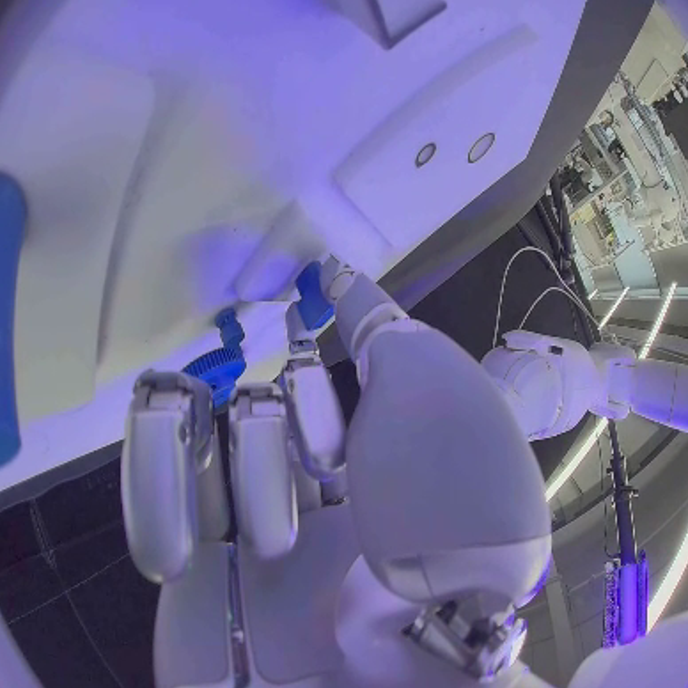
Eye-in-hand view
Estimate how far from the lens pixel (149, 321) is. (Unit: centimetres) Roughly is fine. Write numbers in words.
Nine centimetres.
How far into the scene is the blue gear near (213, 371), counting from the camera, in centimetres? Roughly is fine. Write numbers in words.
Fifteen centimetres.
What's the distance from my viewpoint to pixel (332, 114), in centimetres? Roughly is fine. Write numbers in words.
Seven centimetres.
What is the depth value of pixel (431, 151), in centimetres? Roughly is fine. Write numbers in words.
Ten centimetres.
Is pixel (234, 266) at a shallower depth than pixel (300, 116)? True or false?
False.
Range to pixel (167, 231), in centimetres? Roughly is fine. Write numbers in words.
Seven centimetres.
